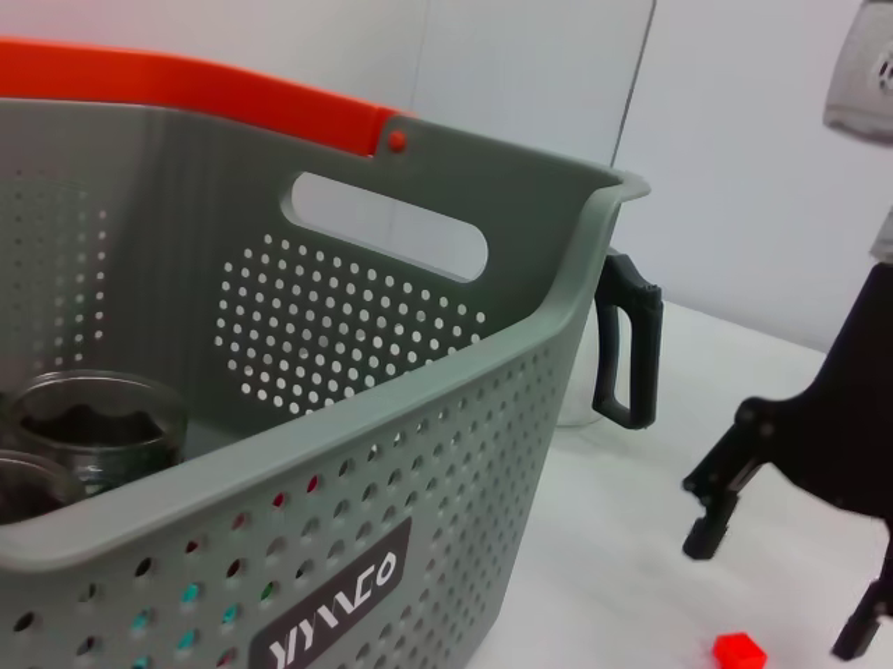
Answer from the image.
**Question:** So how far is the black handle near <621, 289> from the red block near <733, 644>?
**Answer:** 21.9 cm

**Question:** Tell me the actual length of the black handle near <621, 289>.
**Answer:** 10.4 cm

**Question:** Between the red block near <733, 644> and the black handle near <621, 289>, which is at greater depth?
**Answer:** The black handle

